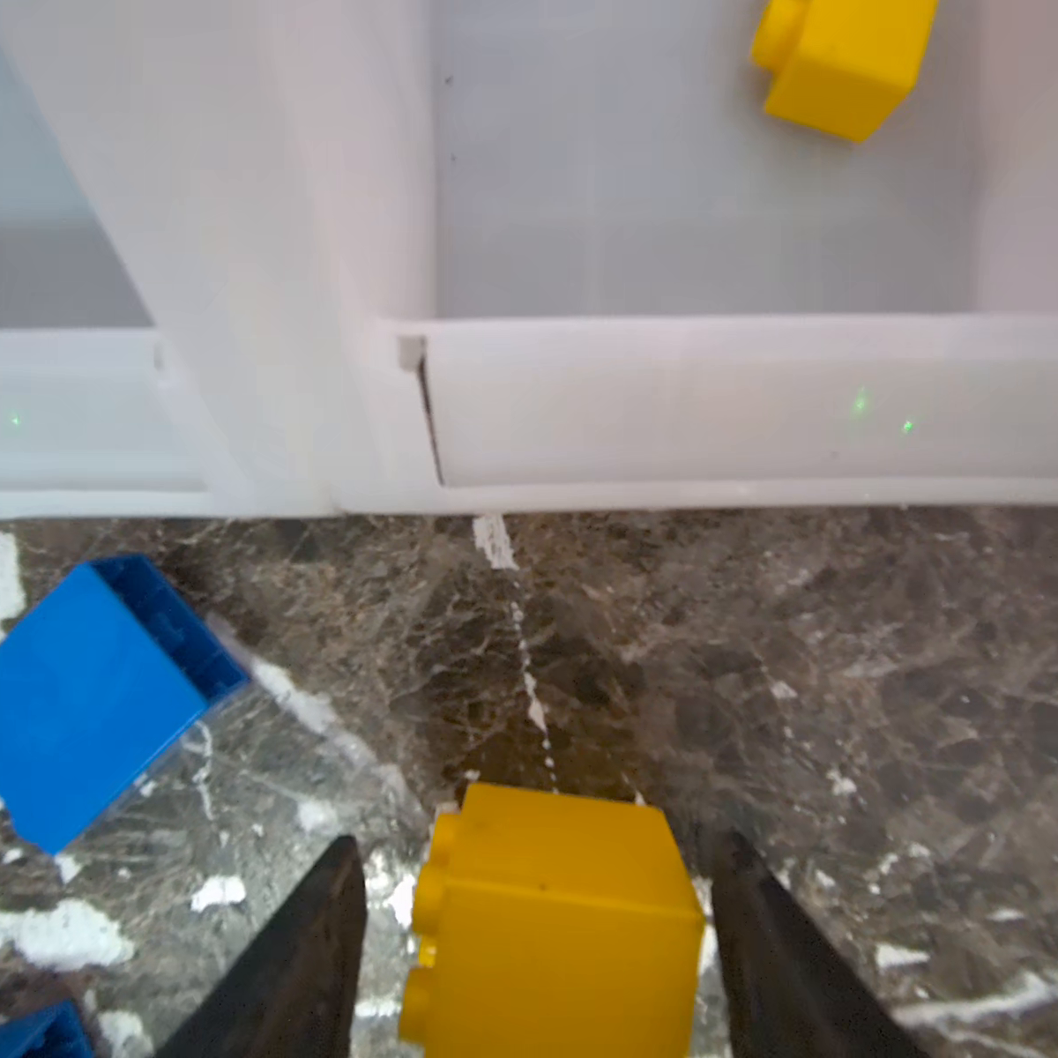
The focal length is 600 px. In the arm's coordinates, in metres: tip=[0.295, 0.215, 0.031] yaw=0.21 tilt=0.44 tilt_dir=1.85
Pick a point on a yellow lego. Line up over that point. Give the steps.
Yellow lego: at (553, 924)
Spot straight below the gripper: (527, 870)
Error right in the image: about 0.003 m
Error up in the image: about -0.003 m
Image right, in the arm's axes = (cos(yaw), sin(yaw)) = (cos(0.21), sin(0.21)) = (0.978, 0.208)
Image up, in the arm's axes = (-sin(yaw), cos(yaw)) = (-0.208, 0.978)
Move = error right * image right + error up * image up = 0.003 * (0.978, 0.208) + (-0.003) * (-0.208, 0.978) = (0.004, -0.002) m
New position = tip + move = (0.295, 0.215) + (0.004, -0.002) = (0.299, 0.213) m
Length of the move = sqrt(0.004^2 + (-0.002)^2) = 0.004 m
Lined up to begin with (within 0.02 m)? 0.004 < 0.02, so yes
